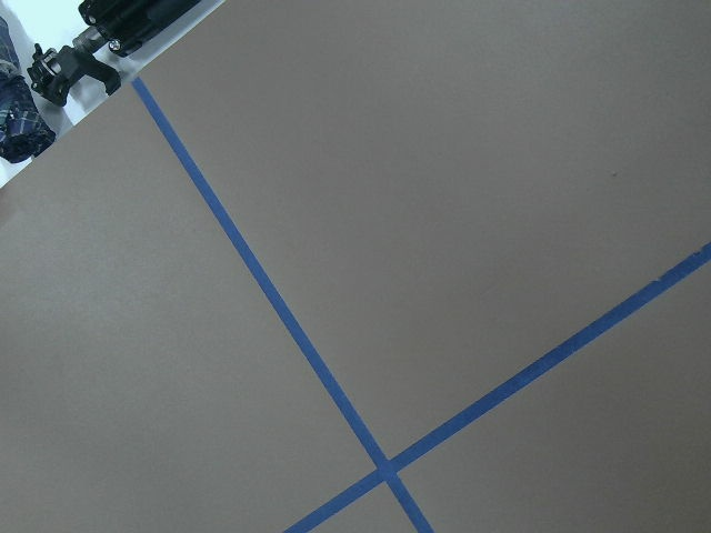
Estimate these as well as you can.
farther from camera (the spot at pixel column 584, row 38 vs the spot at pixel column 156, row 164): the spot at pixel column 156, row 164
depth to the spot at pixel column 10, row 42: 0.61 meters
front-most of the spot at pixel column 692, row 56, the spot at pixel column 108, row 137: the spot at pixel column 692, row 56
the spot at pixel column 294, row 36 depth: 0.44 meters
the spot at pixel column 50, row 113 depth value: 0.60 meters
range the spot at pixel column 50, row 113 to the spot at pixel column 584, row 38: 0.57 meters
